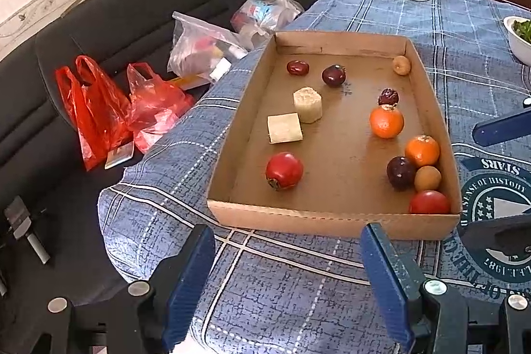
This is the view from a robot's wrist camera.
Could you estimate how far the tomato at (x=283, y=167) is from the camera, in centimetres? 25.5 centimetres
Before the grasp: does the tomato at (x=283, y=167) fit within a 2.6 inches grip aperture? yes
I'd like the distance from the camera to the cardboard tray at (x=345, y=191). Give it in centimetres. 26.0 centimetres
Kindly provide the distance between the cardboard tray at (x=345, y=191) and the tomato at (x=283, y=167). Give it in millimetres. 59 millimetres
